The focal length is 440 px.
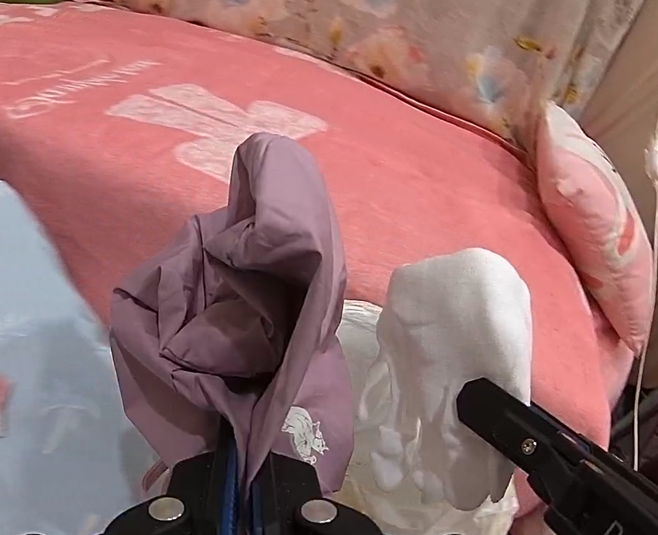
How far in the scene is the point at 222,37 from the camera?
2.811ft

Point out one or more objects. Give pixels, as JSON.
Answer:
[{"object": "crumpled purple bag", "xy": [239, 300]}]

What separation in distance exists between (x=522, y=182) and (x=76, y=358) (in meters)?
0.822

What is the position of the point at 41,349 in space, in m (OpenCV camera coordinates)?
(-0.192, 0.053, 0.248)

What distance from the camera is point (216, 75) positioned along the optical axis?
25.27 inches

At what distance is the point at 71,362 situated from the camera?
25.3 cm

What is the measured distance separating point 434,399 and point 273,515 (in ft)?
0.374

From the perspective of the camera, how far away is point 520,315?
161 mm

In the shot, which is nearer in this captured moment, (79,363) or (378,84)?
(79,363)

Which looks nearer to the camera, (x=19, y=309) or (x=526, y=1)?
(x=19, y=309)

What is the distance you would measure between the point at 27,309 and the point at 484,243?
0.503 m

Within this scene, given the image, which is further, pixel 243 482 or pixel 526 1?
pixel 526 1

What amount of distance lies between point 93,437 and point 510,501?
0.303m

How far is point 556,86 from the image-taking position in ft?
2.661

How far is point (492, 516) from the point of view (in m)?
0.281

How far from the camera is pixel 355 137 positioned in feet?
2.068

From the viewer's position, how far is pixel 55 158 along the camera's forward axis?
0.377 metres

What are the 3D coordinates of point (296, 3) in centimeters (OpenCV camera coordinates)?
(-4.7, -58.8, 86.3)
